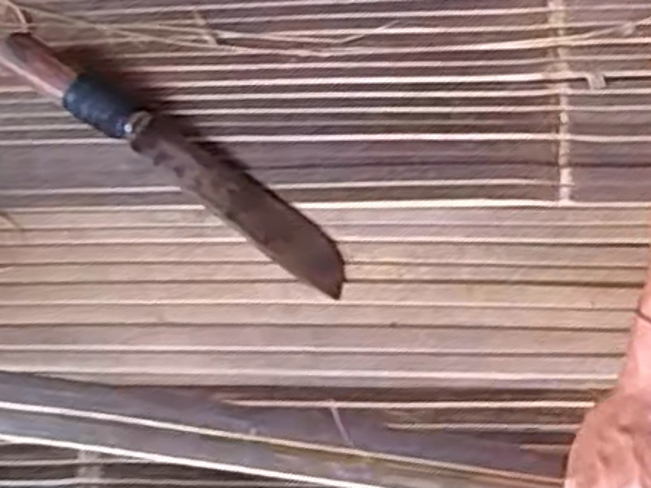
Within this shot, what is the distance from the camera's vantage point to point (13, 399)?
40.5cm

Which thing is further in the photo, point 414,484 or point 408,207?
point 408,207

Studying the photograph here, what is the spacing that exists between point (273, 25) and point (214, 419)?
456 mm

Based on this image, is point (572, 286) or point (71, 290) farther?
point (71, 290)

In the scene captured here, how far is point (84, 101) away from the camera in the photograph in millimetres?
761

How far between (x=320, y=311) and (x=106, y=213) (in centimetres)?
19.3

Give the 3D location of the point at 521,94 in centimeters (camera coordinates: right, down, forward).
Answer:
(15.3, -11.7, 72.4)

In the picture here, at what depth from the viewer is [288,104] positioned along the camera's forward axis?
75.8 cm

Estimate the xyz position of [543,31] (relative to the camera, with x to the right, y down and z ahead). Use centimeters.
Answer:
(17.5, -17.1, 74.0)

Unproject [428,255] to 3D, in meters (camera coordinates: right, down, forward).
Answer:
(0.076, 0.008, 0.687)

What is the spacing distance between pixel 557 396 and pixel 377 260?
0.534ft

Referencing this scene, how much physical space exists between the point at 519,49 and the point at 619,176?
0.139m

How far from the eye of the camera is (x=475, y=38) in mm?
751

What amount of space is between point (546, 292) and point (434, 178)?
0.404 feet

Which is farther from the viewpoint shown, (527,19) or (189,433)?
(527,19)

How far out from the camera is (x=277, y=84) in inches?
30.14

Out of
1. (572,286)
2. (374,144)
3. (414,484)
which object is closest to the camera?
(414,484)

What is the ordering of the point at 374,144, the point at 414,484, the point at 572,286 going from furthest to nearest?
1. the point at 374,144
2. the point at 572,286
3. the point at 414,484

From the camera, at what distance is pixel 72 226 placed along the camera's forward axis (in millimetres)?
761

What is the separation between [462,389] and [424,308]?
0.210 ft

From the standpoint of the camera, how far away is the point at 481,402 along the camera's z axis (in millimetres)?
640

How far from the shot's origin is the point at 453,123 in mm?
725

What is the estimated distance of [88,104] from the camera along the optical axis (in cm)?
75.9
